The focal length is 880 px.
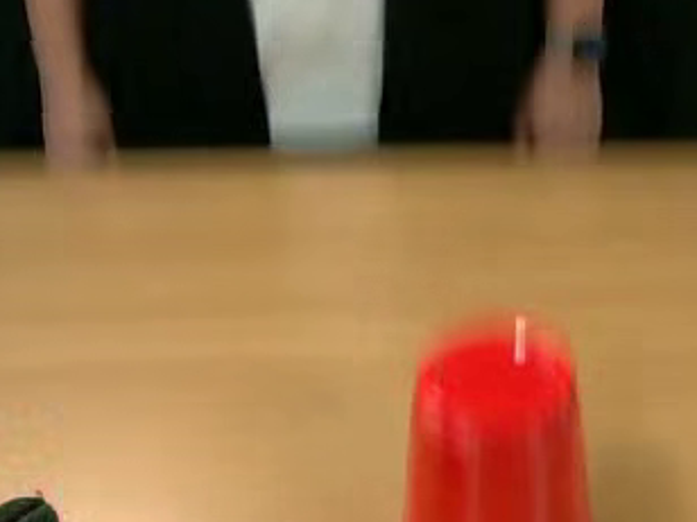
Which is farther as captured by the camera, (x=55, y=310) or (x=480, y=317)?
(x=55, y=310)

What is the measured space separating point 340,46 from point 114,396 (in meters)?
0.367

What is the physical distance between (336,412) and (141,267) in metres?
0.213

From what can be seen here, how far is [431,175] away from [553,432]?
1.346 ft

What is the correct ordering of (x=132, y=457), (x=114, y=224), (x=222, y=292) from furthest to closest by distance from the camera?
(x=114, y=224)
(x=222, y=292)
(x=132, y=457)

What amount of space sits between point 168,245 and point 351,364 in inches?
7.86

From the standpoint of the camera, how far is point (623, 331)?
52.8 cm

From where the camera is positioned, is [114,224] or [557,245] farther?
[114,224]

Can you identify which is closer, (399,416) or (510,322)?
(399,416)

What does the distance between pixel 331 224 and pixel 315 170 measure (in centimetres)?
8.7

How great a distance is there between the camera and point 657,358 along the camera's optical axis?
504 mm

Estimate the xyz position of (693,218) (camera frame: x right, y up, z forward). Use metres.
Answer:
(0.255, 0.032, 0.622)

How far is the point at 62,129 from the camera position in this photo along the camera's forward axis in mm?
822

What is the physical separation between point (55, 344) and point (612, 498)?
0.350 m

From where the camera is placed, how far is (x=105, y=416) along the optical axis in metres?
0.517

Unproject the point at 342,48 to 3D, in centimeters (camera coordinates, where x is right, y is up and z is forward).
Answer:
(-0.3, 18.3, 75.7)

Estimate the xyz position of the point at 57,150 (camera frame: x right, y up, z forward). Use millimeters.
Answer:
(-257, 101, 831)

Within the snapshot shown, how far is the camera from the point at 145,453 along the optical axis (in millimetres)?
489

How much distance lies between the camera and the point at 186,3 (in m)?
0.750

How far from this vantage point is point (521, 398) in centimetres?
32.9

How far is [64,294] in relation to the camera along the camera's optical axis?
622 millimetres

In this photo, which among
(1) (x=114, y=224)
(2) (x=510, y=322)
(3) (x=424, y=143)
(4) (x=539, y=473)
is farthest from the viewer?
(3) (x=424, y=143)

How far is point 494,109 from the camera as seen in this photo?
30.66 inches
